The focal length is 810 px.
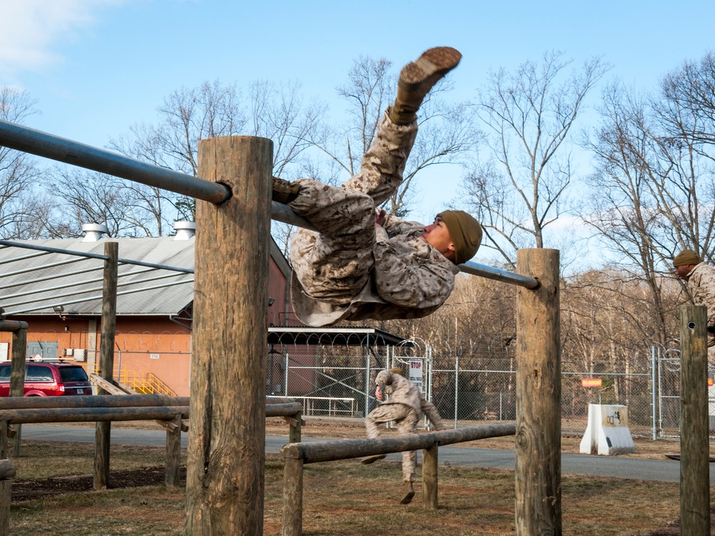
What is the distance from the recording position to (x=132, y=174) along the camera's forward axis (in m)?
2.36

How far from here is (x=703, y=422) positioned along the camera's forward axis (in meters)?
5.59

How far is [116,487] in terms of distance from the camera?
850 cm

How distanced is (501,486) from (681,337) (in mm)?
4141

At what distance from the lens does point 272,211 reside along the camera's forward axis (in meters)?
2.84

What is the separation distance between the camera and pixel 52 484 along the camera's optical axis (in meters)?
8.58

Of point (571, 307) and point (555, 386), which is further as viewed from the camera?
point (571, 307)

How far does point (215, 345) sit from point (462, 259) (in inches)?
58.0

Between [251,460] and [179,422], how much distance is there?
606cm

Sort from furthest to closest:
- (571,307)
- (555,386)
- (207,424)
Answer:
(571,307), (555,386), (207,424)

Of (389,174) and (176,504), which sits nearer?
(389,174)

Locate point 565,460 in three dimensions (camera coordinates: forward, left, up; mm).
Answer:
(12970, -3351, -3103)

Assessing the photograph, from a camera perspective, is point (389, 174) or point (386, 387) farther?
point (386, 387)

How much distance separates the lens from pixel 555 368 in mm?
5055

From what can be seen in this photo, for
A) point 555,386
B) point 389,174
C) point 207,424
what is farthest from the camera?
point 555,386

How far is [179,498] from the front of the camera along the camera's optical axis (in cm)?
780

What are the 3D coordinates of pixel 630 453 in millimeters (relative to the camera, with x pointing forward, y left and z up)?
(14940, -5058, -3427)

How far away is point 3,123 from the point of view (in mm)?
2019

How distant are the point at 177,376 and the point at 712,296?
22.1m

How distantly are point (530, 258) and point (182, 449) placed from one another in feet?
33.7

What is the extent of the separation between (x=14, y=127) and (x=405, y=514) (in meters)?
5.94

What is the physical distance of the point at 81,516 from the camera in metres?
6.71

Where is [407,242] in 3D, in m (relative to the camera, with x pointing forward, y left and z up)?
(3.53, -0.22, 0.11)
